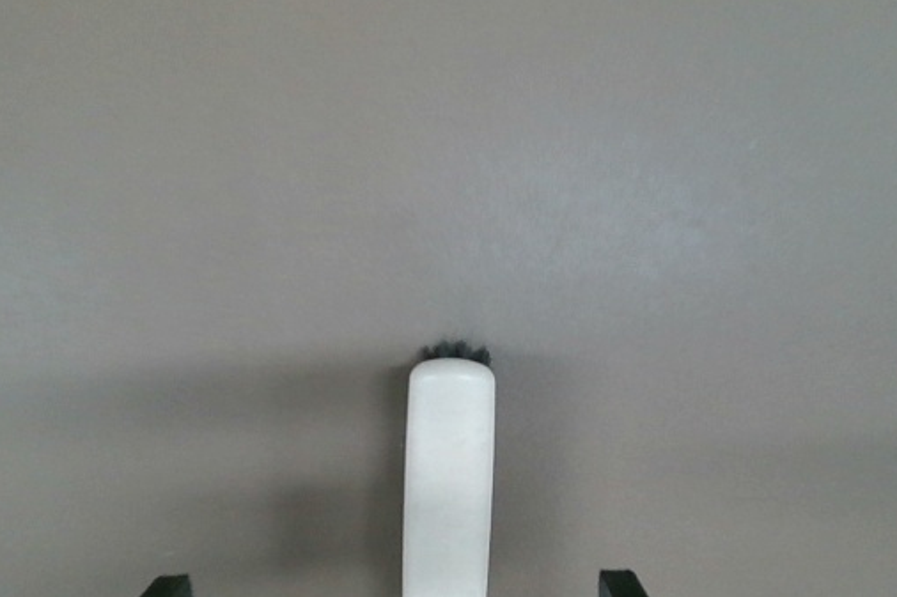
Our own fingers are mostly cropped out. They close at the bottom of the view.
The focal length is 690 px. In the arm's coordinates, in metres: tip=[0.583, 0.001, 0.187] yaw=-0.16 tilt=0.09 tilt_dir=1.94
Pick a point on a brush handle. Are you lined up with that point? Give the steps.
Brush handle: pixel (447, 507)
Spot straight below the gripper: (429, 460)
Gap right in the picture ≈ 0.007 m
Gap up in the picture ≈ -0.020 m
Picture right, in the arm's axes = (cos(yaw), sin(yaw)) = (cos(-0.16), sin(-0.16)) = (0.987, -0.159)
Picture up, in the arm's axes = (-sin(yaw), cos(yaw)) = (0.159, 0.987)
Move = gap right × picture right + gap up × picture up = 0.007 × (0.987, -0.159) + (-0.020) × (0.159, 0.987) = (0.004, -0.021) m
New position = tip + move = (0.583, 0.001) + (0.004, -0.021) = (0.587, -0.020) m
Length of the move = √(0.004² + (-0.021)²) = 0.021 m
Lined up (within 0.02 m)? 0.021 ≥ 0.02, so no
